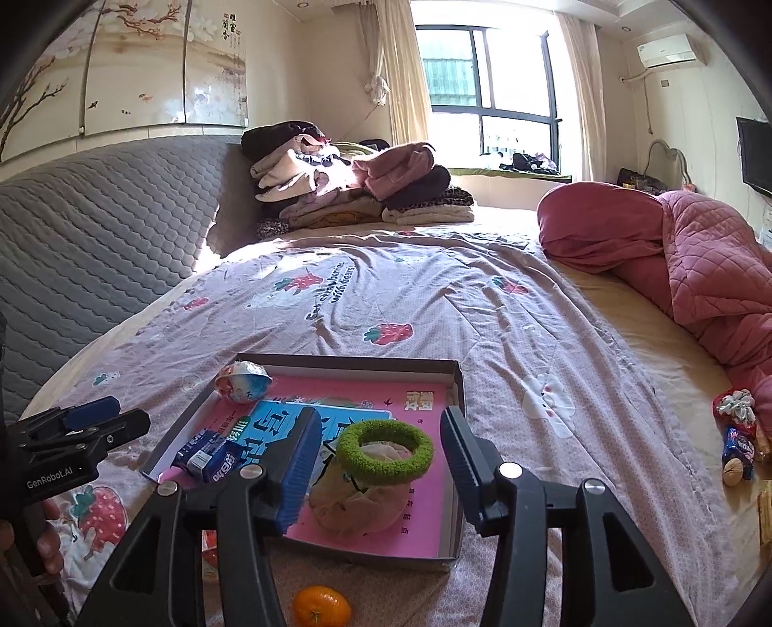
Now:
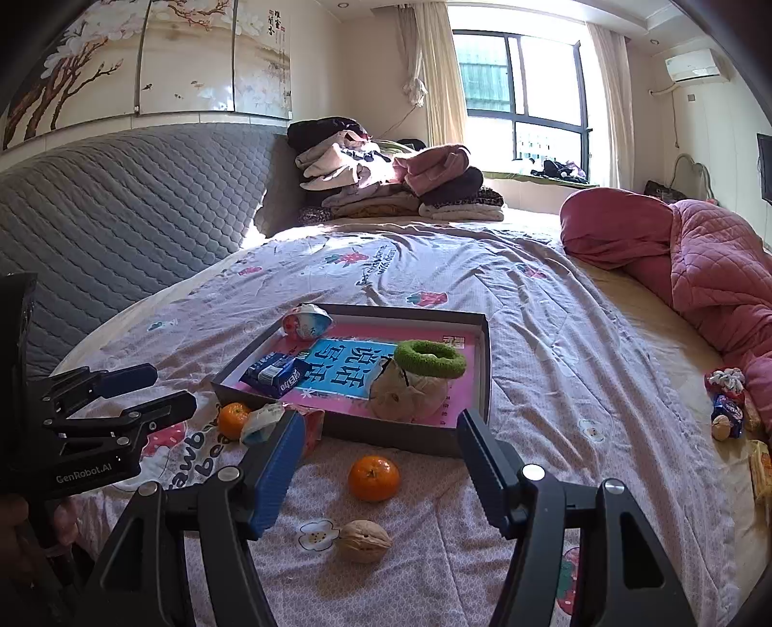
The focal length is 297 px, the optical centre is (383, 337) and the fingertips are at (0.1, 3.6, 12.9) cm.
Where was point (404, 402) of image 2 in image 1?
[353, 510]
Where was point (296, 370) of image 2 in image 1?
[229, 454]
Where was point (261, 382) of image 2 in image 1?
[191, 472]
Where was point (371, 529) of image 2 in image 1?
out of view
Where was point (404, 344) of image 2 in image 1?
[348, 436]
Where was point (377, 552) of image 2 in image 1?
out of view
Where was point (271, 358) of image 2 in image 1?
[201, 439]
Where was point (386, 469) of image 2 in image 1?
[332, 606]
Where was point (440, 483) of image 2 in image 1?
[402, 611]
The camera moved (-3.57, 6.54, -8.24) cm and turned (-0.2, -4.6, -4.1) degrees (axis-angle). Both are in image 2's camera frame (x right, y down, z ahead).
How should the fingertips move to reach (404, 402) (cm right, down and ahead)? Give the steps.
In image 1: (353, 510)
Lens distortion: too large to triangulate
Depth by eye ≈ 27.2 cm
Right of the camera = (x - centre x) · depth / focal length = (404 - 383) · 27.2 / 297 = 1.9 cm
Down from the camera = (y - centre y) · depth / focal length = (402 - 337) · 27.2 / 297 = 6.0 cm
Offset = (right, down, depth) - fingertips = (1.9, 6.0, 27.2) - (0.1, 3.6, 12.9) = (1.8, 2.4, 14.3) cm
Is that point where the fingertips would close? no
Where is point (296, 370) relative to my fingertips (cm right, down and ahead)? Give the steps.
In image 1: (229, 454)
Lens distortion: too large to triangulate
Depth by eye ≈ 34.3 cm
Right of the camera ≈ -10.3 cm
Down from the camera ≈ 3.9 cm
Offset = (right, down, depth) - fingertips = (-10.3, 3.9, 34.3) - (0.1, 3.6, 12.9) = (-10.4, 0.3, 21.4) cm
Is that point where the fingertips would close? no
